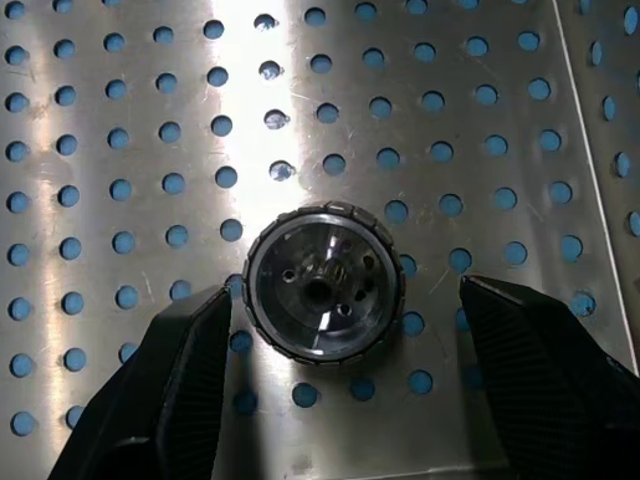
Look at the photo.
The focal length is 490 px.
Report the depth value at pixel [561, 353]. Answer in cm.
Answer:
about 7.3 centimetres
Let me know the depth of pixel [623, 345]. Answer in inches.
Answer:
about 5.1 inches
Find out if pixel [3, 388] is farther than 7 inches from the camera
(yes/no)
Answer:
no
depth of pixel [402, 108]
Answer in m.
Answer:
about 0.141 metres
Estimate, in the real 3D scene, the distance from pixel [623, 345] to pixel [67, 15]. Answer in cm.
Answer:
about 18.5 centimetres
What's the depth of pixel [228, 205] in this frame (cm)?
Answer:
about 13.7 centimetres
